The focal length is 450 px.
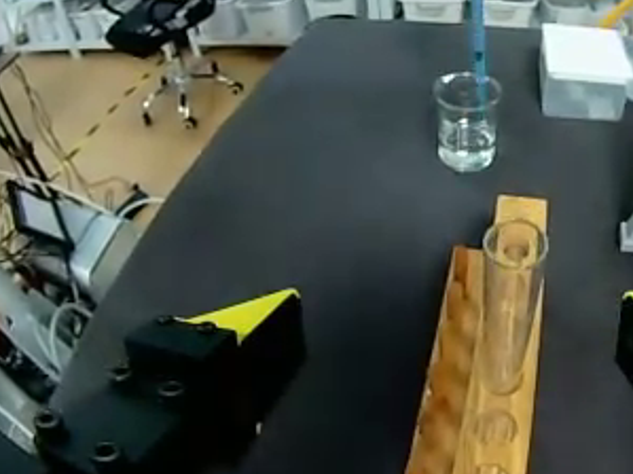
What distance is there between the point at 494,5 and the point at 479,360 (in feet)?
5.966

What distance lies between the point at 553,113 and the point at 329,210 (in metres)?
0.284

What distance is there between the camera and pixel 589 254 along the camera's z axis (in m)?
0.333

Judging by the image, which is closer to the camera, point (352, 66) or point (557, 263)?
point (557, 263)

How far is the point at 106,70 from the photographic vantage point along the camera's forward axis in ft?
8.765

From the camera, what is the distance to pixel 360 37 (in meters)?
0.666

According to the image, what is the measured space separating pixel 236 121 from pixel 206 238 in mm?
191

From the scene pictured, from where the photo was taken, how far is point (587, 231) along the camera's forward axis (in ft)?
1.137

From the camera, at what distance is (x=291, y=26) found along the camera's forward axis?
2021 millimetres

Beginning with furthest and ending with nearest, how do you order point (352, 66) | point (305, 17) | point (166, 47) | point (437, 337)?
point (166, 47) → point (305, 17) → point (352, 66) → point (437, 337)

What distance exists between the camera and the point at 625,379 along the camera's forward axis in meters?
0.259

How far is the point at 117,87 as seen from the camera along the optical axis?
2451 millimetres

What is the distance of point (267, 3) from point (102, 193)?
1.175 meters

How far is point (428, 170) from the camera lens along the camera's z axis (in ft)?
1.458

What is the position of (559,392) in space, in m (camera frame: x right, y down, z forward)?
(0.161, 0.120, 0.273)

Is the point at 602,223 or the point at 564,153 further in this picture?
the point at 564,153

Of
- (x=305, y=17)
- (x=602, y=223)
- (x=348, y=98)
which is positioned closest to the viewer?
(x=602, y=223)

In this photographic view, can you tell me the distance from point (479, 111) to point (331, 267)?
19.3cm

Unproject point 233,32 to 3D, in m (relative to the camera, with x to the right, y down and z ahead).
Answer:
(-0.498, -1.041, 2.208)

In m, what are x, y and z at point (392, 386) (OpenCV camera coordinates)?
(0.049, 0.111, 0.315)

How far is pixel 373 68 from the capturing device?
0.593m

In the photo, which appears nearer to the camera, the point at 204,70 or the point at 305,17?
the point at 305,17

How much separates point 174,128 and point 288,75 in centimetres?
154.4
